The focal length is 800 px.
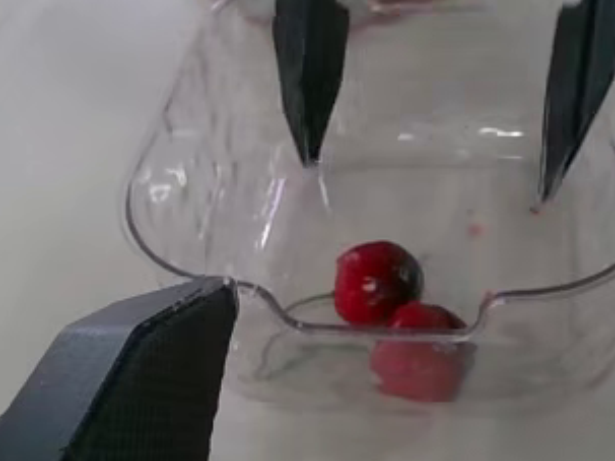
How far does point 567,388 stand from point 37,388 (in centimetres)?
19.9

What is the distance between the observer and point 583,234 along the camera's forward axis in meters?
0.278

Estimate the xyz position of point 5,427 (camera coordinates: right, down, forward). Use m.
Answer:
(-0.024, 0.016, 0.068)

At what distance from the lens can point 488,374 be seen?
24.6 centimetres

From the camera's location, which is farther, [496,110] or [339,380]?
[496,110]

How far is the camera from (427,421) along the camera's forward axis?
241mm

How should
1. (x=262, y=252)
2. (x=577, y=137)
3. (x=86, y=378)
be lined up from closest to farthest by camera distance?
(x=86, y=378), (x=577, y=137), (x=262, y=252)

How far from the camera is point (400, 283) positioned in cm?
25.8

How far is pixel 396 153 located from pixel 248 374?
0.114m

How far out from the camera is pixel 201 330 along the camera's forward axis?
90mm

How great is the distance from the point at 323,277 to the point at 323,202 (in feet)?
0.123

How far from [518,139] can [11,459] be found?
0.282 metres

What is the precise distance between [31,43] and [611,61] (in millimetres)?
317

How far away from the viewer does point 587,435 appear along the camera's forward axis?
0.747ft

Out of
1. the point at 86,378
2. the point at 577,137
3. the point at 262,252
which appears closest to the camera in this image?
the point at 86,378

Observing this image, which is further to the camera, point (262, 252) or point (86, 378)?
point (262, 252)

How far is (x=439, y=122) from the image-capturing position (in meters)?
0.331

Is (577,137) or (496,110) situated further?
(496,110)

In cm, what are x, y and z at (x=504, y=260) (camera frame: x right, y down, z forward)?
(7.0, 1.1, 27.6)

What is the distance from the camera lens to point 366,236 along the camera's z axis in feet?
0.969

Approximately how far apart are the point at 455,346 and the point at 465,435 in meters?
0.027

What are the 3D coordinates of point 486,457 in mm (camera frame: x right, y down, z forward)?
(53, 67, 229)

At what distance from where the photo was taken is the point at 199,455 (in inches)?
3.46
